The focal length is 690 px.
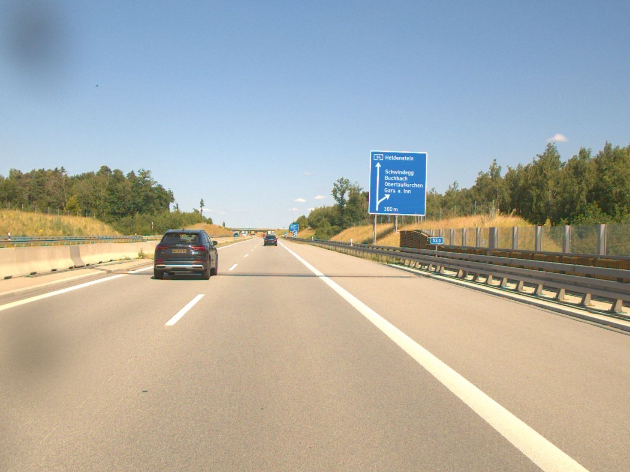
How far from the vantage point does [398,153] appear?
213 ft

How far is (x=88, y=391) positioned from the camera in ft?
21.6

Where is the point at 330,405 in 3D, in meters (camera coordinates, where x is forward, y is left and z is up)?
(6.31, -0.14, -1.47)

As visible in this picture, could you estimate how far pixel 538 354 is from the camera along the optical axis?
30.0ft

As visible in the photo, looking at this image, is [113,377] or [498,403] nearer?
[498,403]

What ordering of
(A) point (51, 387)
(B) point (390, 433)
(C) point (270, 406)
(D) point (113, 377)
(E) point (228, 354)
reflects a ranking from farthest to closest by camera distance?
1. (E) point (228, 354)
2. (D) point (113, 377)
3. (A) point (51, 387)
4. (C) point (270, 406)
5. (B) point (390, 433)

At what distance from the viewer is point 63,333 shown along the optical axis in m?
10.2

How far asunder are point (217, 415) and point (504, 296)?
43.2ft

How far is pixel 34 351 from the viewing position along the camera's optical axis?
8.74 meters

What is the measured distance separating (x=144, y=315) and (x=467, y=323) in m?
5.86

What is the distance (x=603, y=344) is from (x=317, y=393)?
17.6ft

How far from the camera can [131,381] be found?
7051 mm

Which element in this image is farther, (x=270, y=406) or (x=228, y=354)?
(x=228, y=354)

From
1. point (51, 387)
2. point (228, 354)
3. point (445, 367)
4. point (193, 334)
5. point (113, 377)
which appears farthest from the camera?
point (193, 334)

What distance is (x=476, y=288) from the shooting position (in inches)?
804

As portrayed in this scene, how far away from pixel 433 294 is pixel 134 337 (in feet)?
32.3

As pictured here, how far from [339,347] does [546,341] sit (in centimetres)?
314

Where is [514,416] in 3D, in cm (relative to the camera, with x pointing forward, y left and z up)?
(603, -171, -148)

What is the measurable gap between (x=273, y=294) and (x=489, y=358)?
931 centimetres

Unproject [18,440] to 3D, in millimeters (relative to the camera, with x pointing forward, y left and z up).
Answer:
(5038, 2188, -1445)

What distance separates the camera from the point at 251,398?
6513 mm

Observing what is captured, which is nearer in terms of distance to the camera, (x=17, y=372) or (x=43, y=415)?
(x=43, y=415)

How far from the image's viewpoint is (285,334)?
10.7 m
